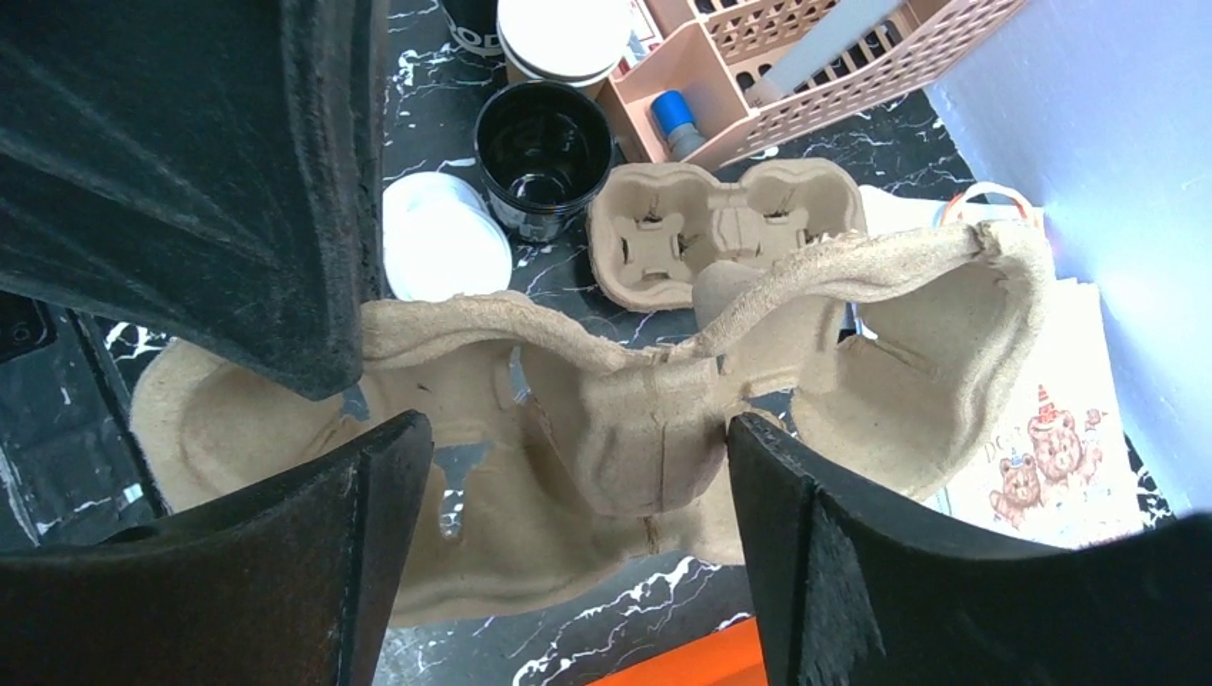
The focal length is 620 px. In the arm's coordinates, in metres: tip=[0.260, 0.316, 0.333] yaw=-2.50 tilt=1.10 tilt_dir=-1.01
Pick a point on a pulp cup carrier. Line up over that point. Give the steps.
Pulp cup carrier: at (645, 429)
Going straight down, the gripper lands at: (574, 422)
Offset right in the picture ≈ 0.014 m
Offset up in the picture ≈ -0.003 m
Picture right, in the arm's axes = (cos(yaw), sin(yaw)) = (cos(-2.50), sin(-2.50)) = (-0.801, -0.598)
Picture up, in the arm's axes = (-sin(yaw), cos(yaw)) = (0.598, -0.801)
Move = offset right × picture right + offset up × picture up = 0.014 × (-0.801, -0.598) + (-0.003) × (0.598, -0.801) = (-0.013, -0.006) m
New position = tip + move = (0.260, 0.316) + (-0.013, -0.006) = (0.247, 0.310) m
Length of the move = √((-0.013)² + (-0.006)²) = 0.014 m
Lined up to begin with (within 0.02 m)? 0.014 < 0.02, so yes
